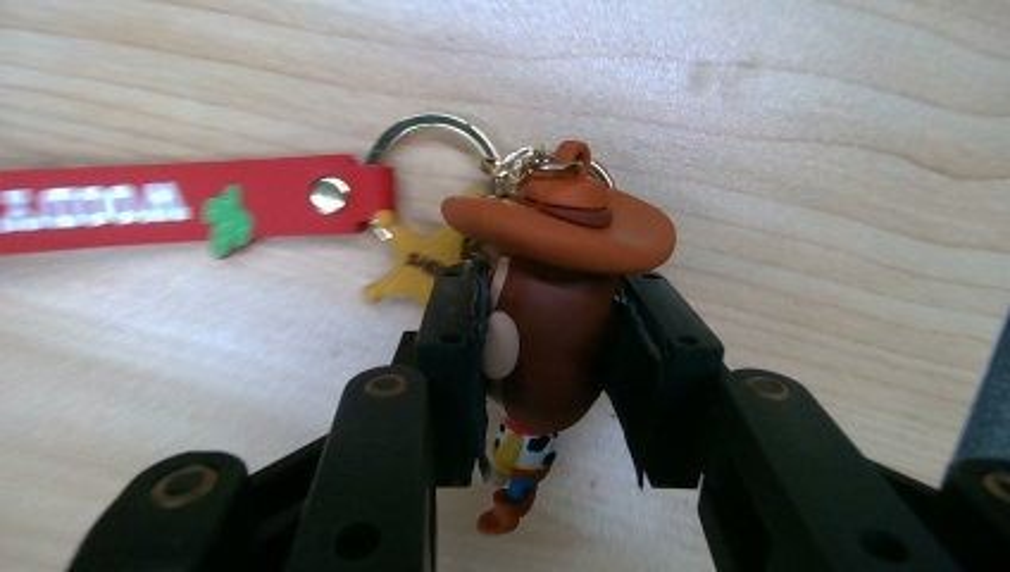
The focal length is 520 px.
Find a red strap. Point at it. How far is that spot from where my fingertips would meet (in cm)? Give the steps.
Where the fingertips would meet: at (545, 315), depth ≈ 11.2 cm
Red strap: at (82, 208), depth ≈ 9.6 cm
Ahead = object depth − fingertip depth = 9.6 − 11.2 = -1.6 cm
Right of the fingertips ≈ -8.8 cm
Down from the fingertips ≈ -2.1 cm
Distance = √(ahead² + right² + down²) = √((-1.6)² + (-8.8)² + (-2.1)²) = 9.2 cm
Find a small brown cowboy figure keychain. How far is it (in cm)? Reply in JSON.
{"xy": [577, 234], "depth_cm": 7.9}
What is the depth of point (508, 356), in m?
0.087
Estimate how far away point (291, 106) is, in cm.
10.5
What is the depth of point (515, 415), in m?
0.090
